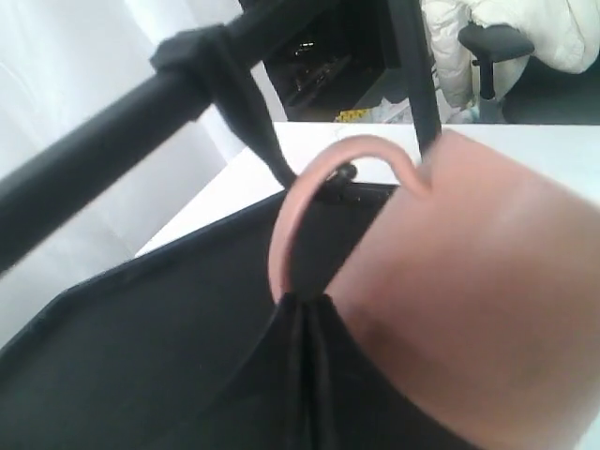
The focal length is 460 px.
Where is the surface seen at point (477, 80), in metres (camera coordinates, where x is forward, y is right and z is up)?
(1.216, 0.469, 0.325)

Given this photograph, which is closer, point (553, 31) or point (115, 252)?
point (115, 252)

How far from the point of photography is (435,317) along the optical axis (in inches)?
4.34

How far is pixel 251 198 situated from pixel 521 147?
0.350 metres

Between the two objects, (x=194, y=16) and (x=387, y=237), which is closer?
(x=387, y=237)

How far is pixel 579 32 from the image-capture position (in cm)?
106.3

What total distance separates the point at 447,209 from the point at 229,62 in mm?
62

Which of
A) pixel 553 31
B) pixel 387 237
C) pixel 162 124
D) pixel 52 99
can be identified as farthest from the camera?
pixel 553 31

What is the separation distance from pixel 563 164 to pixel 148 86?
0.498 m

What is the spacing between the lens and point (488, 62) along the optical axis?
1.028m

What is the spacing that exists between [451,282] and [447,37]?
113.7 centimetres

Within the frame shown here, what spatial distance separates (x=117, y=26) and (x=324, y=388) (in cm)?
63.0

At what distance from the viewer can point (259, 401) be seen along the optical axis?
0.071m

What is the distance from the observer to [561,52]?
1074 mm

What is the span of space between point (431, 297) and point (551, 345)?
2.8cm

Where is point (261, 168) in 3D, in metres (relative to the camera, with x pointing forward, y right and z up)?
(0.712, -0.058, 0.056)

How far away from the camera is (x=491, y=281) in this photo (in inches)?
4.25

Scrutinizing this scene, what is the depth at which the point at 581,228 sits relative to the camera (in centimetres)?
10.5

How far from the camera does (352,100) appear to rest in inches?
84.43

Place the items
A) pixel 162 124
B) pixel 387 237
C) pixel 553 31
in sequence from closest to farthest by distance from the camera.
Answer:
pixel 162 124, pixel 387 237, pixel 553 31

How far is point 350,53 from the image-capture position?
8.146 ft

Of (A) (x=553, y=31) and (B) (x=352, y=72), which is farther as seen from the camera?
(B) (x=352, y=72)

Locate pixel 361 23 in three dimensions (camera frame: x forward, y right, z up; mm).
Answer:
(2237, 304, 870)
